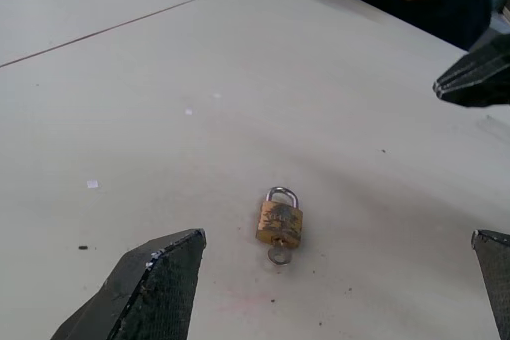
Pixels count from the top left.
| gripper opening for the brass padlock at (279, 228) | 2.3 cm |
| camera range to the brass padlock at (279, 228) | 20.7 cm |
